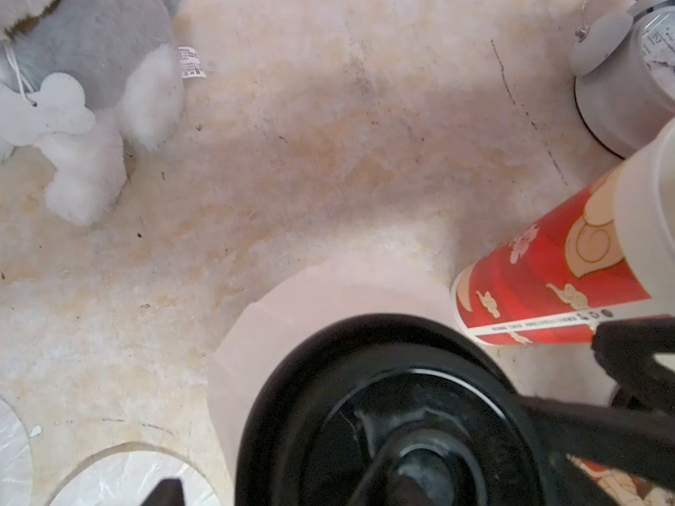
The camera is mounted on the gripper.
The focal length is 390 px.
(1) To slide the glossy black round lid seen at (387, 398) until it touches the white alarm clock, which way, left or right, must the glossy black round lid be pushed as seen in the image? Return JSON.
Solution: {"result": "right"}
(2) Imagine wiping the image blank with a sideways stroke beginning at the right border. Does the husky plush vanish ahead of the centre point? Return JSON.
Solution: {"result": "no"}
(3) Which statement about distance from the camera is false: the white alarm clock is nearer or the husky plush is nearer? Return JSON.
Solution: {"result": "the white alarm clock is nearer"}
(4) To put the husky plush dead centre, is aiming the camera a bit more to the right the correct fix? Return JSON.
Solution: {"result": "no"}
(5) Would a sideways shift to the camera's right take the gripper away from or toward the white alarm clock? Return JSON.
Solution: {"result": "toward"}
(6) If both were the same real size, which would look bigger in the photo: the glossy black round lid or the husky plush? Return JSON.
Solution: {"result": "the glossy black round lid"}
